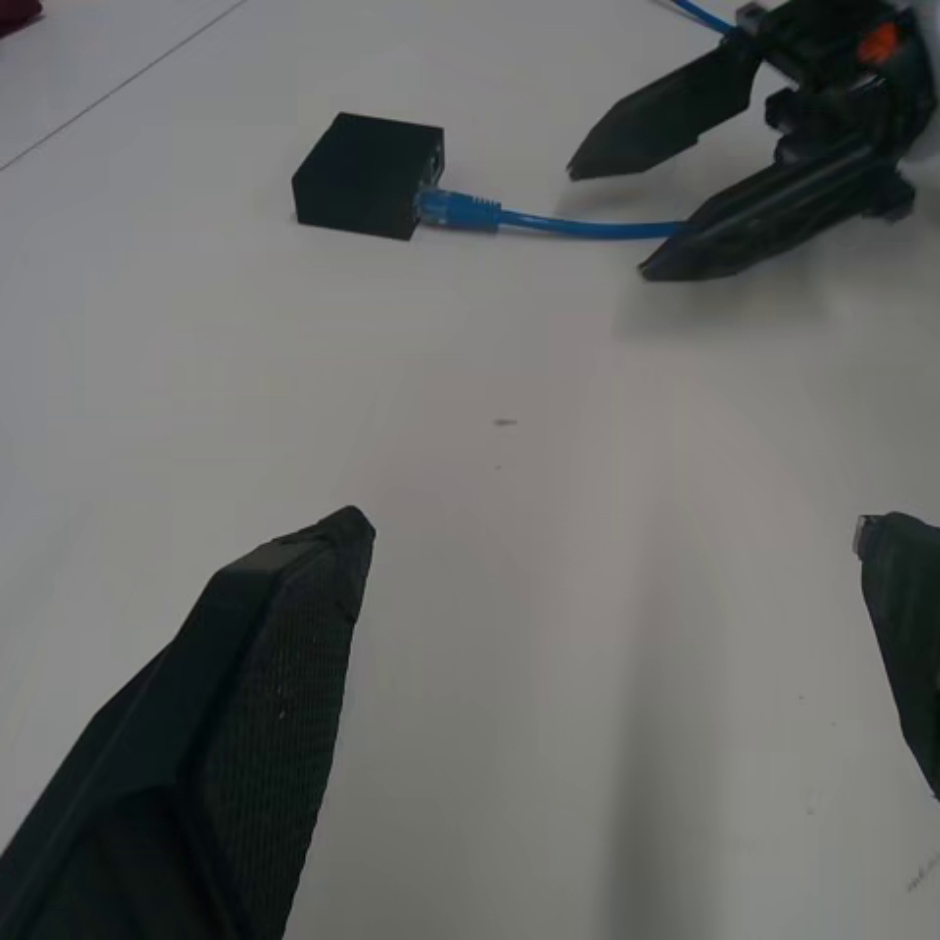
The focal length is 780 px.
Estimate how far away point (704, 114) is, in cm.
28.8
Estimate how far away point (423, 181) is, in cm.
28.9
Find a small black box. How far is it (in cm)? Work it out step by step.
Position in the image: (359, 181)
Opposite edges: (303, 164), (432, 185)
Apparent size = √((432 - 303)² + (185 - 164)²) = 131 px
True size ≈ 4.8 cm
Distance = focal length · true size / apparent size = 780 · 4.8 / 131 = 28.6 cm
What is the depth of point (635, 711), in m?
0.183
